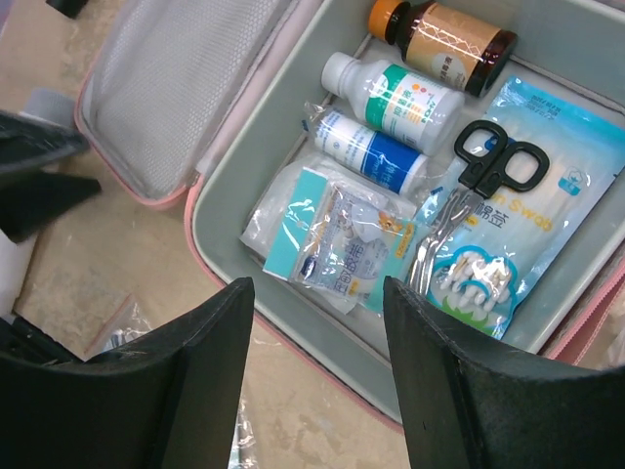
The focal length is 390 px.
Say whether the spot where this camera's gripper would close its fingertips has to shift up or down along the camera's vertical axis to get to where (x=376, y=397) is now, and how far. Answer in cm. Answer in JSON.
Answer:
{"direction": "down", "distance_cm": 6.9}

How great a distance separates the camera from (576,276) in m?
0.204

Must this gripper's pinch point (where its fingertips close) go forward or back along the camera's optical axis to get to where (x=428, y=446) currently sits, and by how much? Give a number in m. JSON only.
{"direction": "back", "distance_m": 0.062}

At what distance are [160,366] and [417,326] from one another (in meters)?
0.061

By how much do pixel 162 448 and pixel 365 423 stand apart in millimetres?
253

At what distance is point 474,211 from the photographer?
0.854 feet

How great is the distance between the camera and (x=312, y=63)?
27.5 cm

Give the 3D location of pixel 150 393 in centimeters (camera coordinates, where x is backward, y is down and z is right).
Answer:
(-6.1, 2.4, -2.7)

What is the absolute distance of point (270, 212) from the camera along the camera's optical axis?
300 millimetres

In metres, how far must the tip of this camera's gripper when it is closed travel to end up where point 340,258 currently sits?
0.120

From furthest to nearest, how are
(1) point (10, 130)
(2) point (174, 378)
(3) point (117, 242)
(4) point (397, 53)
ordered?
(3) point (117, 242)
(4) point (397, 53)
(1) point (10, 130)
(2) point (174, 378)

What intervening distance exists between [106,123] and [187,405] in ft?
1.136

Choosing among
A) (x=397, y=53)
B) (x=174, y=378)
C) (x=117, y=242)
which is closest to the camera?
(x=174, y=378)

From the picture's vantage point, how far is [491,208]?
0.258 metres

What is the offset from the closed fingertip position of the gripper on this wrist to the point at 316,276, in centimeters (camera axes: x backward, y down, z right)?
(-12.3, 0.7, -0.1)

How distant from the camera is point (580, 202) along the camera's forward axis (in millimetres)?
243

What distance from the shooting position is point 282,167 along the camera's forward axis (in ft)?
1.013

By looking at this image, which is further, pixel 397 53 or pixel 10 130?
pixel 397 53

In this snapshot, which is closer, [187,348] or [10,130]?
[187,348]

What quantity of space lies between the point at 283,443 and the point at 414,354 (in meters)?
0.254

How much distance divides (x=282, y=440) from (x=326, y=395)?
5.3 cm

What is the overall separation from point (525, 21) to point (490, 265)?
0.157 metres

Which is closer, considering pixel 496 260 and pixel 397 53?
pixel 496 260

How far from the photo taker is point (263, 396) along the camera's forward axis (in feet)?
1.039

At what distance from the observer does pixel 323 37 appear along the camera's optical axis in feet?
0.884

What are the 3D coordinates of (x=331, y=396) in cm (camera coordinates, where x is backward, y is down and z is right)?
(-30.1, 12.2, 0.9)

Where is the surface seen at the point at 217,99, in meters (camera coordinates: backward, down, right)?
(-0.267, -0.099, -0.072)
